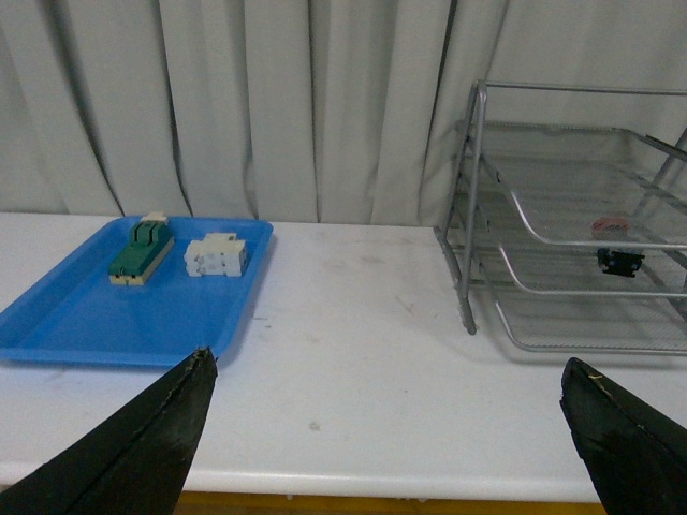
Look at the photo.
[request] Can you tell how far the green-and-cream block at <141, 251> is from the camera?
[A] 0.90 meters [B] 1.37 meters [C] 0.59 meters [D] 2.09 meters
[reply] C
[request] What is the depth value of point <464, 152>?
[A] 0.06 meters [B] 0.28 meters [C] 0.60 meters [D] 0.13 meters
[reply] C
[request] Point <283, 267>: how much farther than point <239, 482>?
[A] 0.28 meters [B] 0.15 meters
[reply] A
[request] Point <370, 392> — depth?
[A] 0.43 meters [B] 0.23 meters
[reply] A
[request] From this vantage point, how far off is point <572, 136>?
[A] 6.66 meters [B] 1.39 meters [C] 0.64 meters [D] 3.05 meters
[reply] C
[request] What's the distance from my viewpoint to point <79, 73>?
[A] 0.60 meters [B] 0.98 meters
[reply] A
